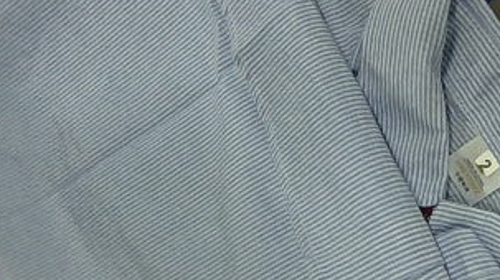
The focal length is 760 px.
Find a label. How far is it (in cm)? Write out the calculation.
Position in the image: (476, 172)
Edge pixels: (460, 149), (490, 193)
Span in pixels = √((490 − 460)² + (193 − 149)²) = 53 px
Physical span ≈ 2.4 cm
Distance from the camera = focal length × physical span ÷ span in pixels = 760 × 2.4 ÷ 53 = 34.4 cm
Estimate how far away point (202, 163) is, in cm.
40.6
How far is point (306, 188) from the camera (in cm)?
36.5
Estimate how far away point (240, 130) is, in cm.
39.1
